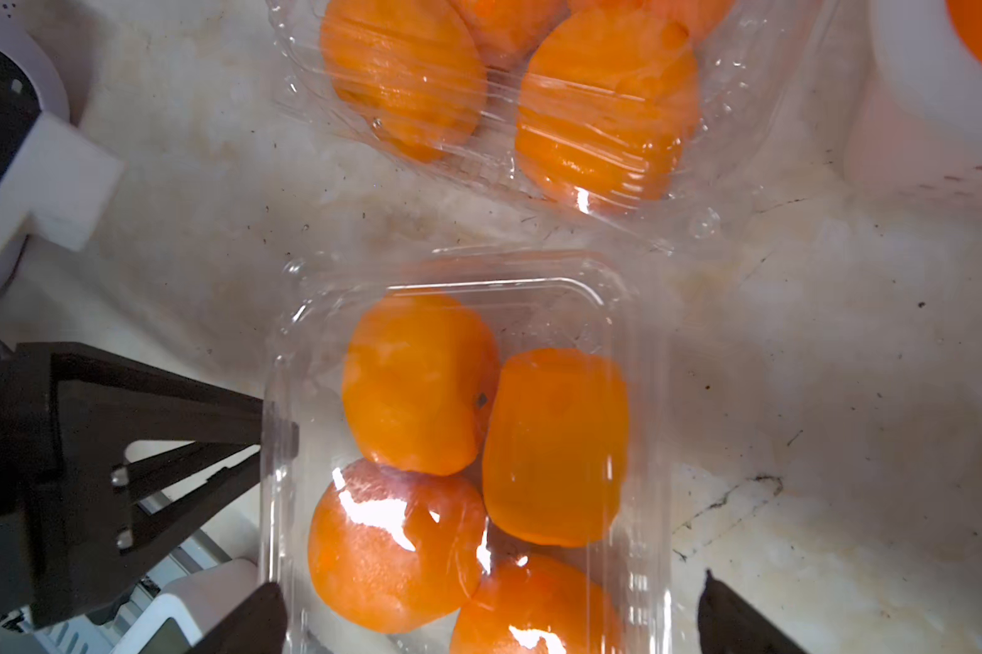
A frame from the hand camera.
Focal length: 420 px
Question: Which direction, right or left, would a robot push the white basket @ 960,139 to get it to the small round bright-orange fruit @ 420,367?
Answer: left

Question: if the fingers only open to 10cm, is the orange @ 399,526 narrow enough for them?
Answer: yes

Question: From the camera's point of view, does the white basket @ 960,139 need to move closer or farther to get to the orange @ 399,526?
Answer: farther

